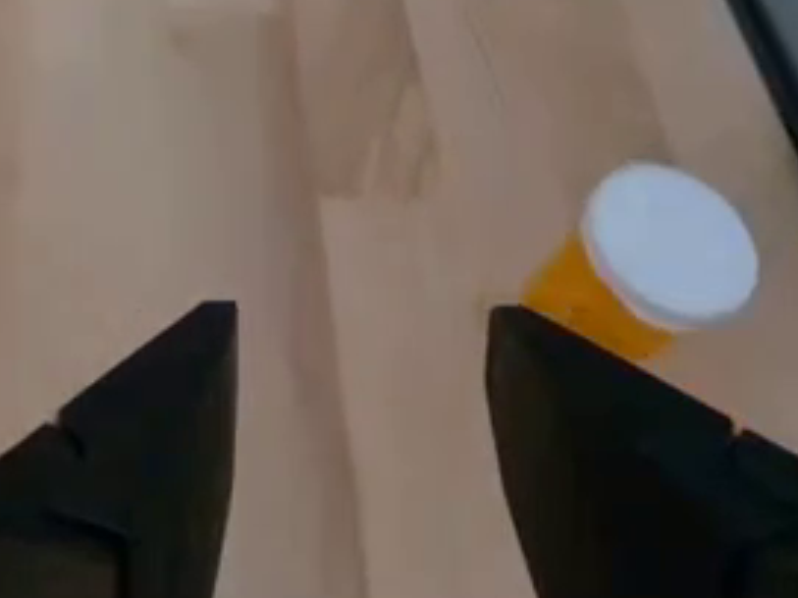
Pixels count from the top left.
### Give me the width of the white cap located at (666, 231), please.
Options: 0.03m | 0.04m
0.04m

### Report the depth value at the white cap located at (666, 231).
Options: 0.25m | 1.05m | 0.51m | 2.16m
0.25m

